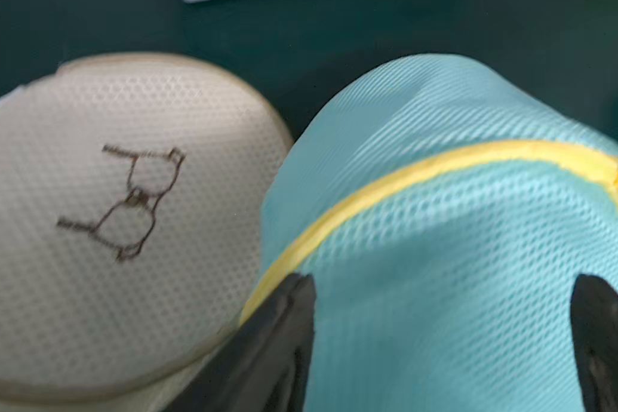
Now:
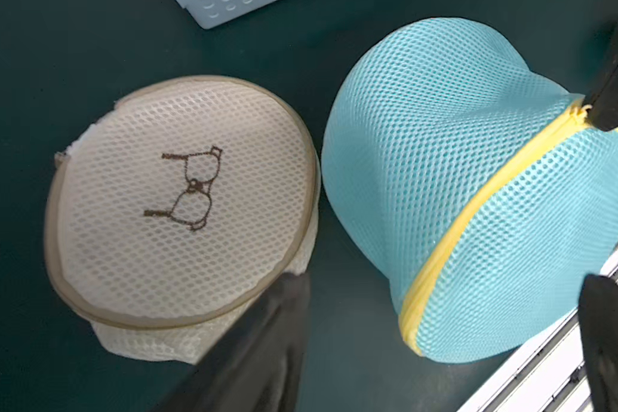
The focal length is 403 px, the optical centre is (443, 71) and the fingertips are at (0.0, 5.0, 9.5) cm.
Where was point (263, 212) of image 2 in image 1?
[218, 250]
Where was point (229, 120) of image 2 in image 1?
[203, 120]
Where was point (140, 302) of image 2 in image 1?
[15, 357]
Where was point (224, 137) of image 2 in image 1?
[191, 140]
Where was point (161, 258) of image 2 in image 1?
[63, 294]
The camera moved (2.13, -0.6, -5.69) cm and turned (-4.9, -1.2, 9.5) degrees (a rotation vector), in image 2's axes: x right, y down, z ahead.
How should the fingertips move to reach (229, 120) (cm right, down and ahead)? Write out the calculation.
Match in image 1: (203, 120)
Lens distortion: small
Without the rotation = (203, 120) rotated by (4.9, 1.2, -9.5) degrees = (225, 122)
Disparity in x = 225 - 229 = -4 px, too small to triangulate
Estimated depth ≈ 29.5 cm
Right of the camera ≈ -15.6 cm
Down from the camera ≈ 3.4 cm
Offset = (right, down, depth) - fingertips = (-15.6, 3.4, 29.5) - (0.0, 5.0, 9.5) = (-15.6, -1.6, 20.0) cm
Would the fingertips close on that exact spot? no
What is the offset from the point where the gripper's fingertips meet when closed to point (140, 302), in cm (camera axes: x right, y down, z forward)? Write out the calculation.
Match in image 1: (15, 357)
Lens distortion: small
Without the rotation = (15, 357) rotated by (4.9, 1.2, -9.5) degrees = (103, 363)
Disparity in y = 363 - 302 = 61 px
Pixels from centre = 363 - 71 = 292 px
Depth = (focal length × move down - pixels from centre × move ahead) / disparity = (403 × (-0.6) - 292 × (-5.69)) / 61 = (-241.8 - (-1661.48)) / 61 = 1419.68 / 61 = 23.3 cm
Right of the camera ≈ -17.5 cm
Down from the camera ≈ 12.6 cm
Offset = (right, down, depth) - fingertips = (-17.5, 12.6, 23.3) - (0.0, 5.0, 9.5) = (-17.5, 7.6, 13.8) cm
Would the fingertips close on that exact spot? no
